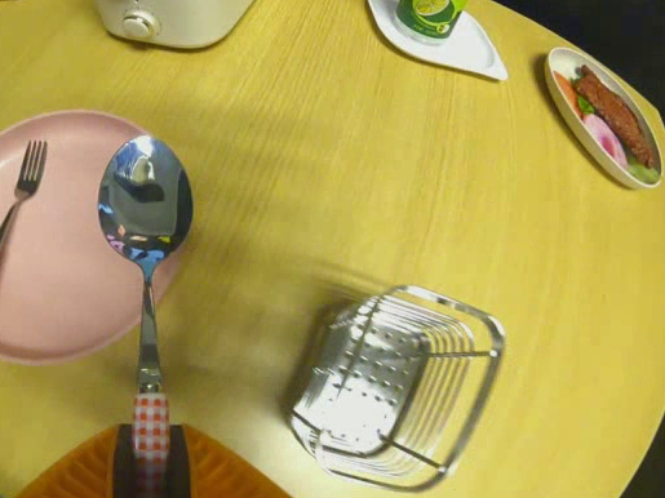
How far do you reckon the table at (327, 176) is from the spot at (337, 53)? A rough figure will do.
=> 159 mm
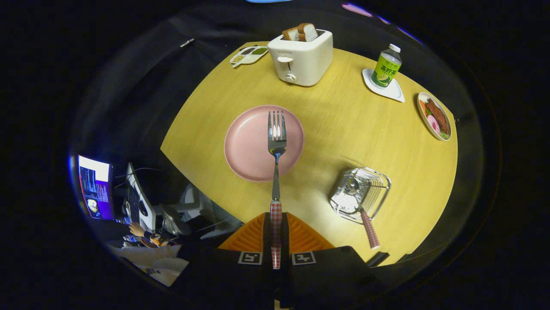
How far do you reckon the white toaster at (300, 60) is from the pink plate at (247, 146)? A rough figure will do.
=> 275 mm
